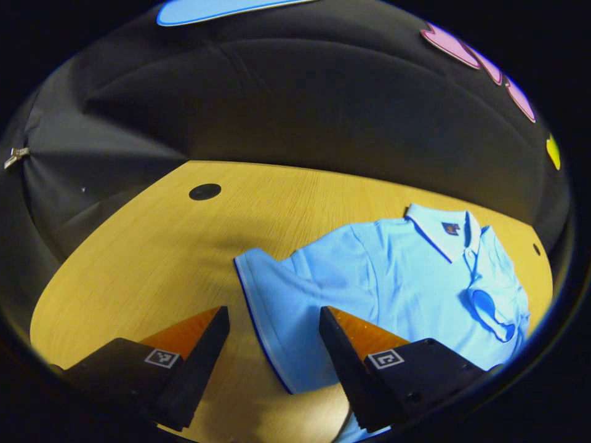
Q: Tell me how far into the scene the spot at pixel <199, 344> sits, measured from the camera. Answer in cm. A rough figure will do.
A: About 8 centimetres.
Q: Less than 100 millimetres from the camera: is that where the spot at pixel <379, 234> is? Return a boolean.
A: False
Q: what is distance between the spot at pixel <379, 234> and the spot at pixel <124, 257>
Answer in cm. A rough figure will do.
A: About 31 centimetres.
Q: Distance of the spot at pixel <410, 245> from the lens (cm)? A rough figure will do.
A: About 21 centimetres.
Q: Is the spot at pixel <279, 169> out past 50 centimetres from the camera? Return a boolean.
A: False
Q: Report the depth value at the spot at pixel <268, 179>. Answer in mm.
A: About 312 millimetres.
